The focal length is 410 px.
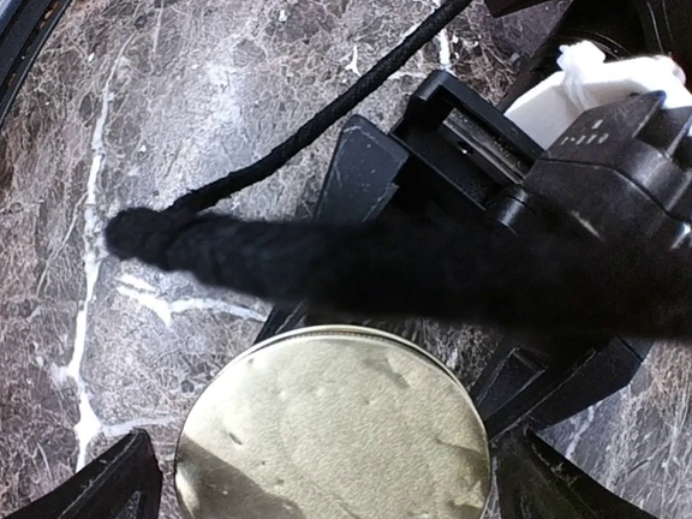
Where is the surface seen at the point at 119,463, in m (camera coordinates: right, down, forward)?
(-0.050, 0.046, 0.074)

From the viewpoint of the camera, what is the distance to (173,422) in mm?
154

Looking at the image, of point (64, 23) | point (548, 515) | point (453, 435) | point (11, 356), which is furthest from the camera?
point (64, 23)

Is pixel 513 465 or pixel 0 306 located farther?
pixel 0 306

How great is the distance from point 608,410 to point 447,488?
0.131 metres

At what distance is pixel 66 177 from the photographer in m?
0.162

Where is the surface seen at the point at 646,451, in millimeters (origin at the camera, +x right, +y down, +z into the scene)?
(165, 105, 167)

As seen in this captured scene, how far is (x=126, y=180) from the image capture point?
164mm

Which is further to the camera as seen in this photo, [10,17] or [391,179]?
[10,17]

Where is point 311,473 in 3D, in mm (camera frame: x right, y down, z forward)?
(-8, 52, 91)

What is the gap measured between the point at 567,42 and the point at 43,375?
10.14 inches

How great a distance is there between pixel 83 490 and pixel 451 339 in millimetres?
143

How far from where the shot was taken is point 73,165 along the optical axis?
0.163 meters

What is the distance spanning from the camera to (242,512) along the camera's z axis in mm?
88

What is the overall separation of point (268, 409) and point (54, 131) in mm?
177

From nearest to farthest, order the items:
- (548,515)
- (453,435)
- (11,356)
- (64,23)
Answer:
(548,515)
(453,435)
(11,356)
(64,23)

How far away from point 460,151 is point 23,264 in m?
0.196

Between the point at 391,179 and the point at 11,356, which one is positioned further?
the point at 11,356

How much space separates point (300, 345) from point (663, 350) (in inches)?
7.93

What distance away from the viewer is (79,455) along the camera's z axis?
0.147 meters

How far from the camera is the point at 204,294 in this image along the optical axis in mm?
161

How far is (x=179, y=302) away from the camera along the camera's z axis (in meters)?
0.160

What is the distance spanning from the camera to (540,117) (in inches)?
3.76
